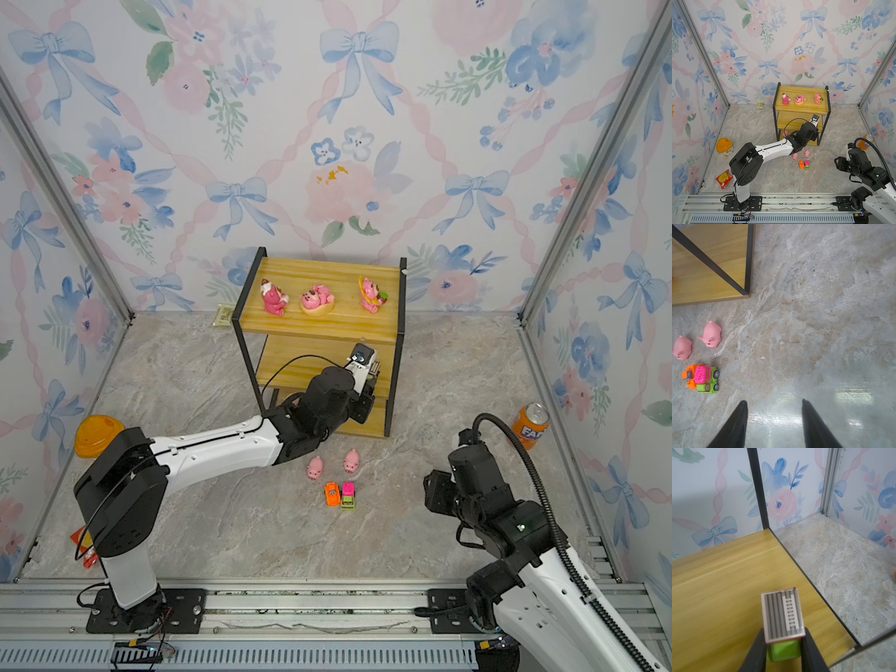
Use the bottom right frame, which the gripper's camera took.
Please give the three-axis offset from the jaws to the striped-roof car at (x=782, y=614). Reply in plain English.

Travel 0 mm right, 27 mm up and 6 mm back.

